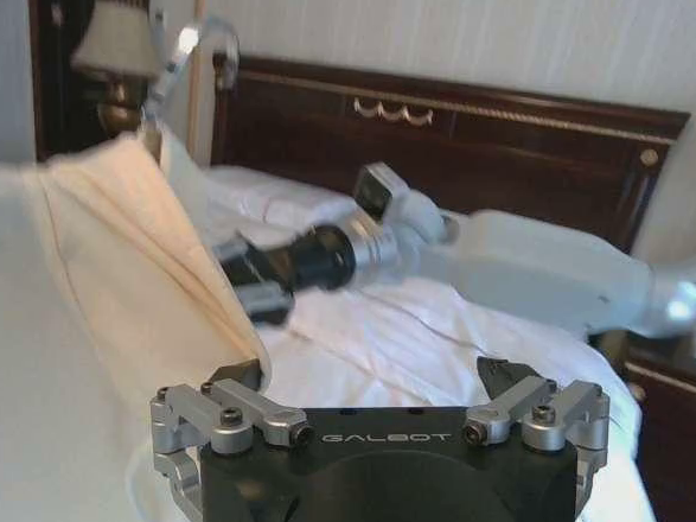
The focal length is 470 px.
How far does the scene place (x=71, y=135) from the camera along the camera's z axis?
3268mm

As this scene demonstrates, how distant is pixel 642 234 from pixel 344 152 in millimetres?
1157

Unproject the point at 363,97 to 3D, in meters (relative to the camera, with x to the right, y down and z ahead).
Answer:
(0.063, -0.665, 1.902)

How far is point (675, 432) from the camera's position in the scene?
45.48 inches

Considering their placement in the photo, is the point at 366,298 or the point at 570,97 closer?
the point at 366,298

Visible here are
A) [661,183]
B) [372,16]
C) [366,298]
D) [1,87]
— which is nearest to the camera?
[366,298]

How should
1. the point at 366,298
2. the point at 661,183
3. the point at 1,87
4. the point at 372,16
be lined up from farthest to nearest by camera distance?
the point at 1,87
the point at 372,16
the point at 661,183
the point at 366,298

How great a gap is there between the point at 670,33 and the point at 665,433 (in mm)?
1166

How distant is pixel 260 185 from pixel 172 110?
936 mm

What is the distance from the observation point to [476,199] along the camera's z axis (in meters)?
1.767

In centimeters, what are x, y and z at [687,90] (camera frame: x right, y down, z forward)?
(103.6, -52.0, 141.7)

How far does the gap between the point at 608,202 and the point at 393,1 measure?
3.611ft

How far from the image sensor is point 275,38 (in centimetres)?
210.2

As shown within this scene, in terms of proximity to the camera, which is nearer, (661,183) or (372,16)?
(661,183)

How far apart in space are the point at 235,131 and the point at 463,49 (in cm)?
113.4

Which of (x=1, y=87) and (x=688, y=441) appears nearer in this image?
(x=688, y=441)

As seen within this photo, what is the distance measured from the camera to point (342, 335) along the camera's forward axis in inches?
36.23

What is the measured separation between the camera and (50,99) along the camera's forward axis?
3.129 metres

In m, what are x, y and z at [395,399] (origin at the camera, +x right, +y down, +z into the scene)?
(0.080, 0.232, 0.784)

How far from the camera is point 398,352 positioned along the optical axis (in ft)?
2.932

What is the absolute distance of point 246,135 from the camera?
2.254 metres

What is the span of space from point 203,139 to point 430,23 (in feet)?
4.245

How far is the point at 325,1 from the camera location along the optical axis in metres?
1.950
